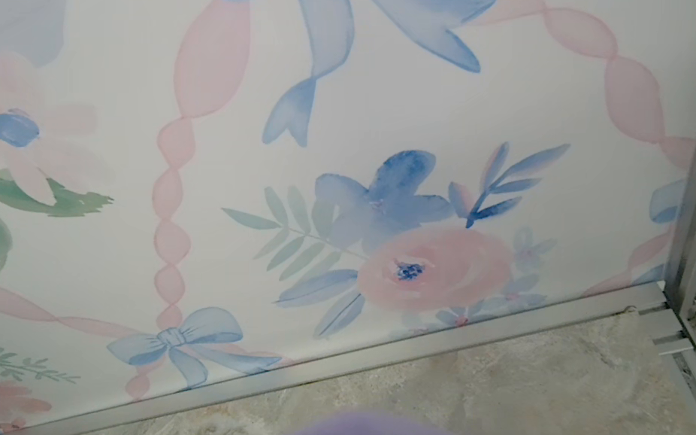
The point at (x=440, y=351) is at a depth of 51 centimetres.
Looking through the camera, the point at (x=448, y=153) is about 38 centimetres away.
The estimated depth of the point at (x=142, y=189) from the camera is 39 centimetres.
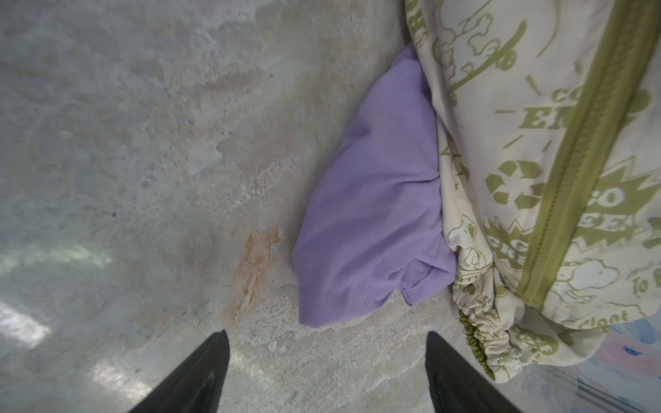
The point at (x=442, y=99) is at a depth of 15 centimetres.
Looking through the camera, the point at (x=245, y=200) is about 13 centimetres away.
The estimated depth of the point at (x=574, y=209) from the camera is 12 centimetres.
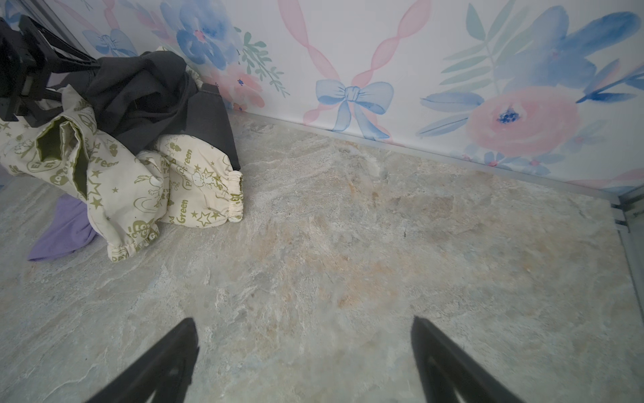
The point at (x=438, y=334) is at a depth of 8 centimetres.
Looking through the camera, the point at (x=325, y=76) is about 41 centimetres away.
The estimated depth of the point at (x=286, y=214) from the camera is 40 centimetres.
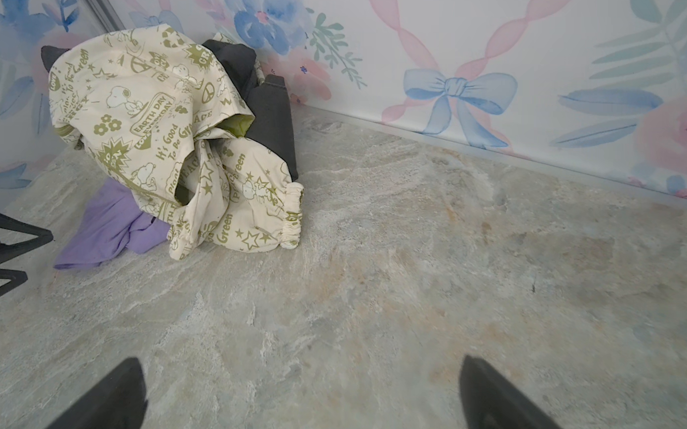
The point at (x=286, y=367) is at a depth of 38 centimetres.
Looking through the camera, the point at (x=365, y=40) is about 46 centimetres away.
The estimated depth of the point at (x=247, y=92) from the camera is 47 centimetres.
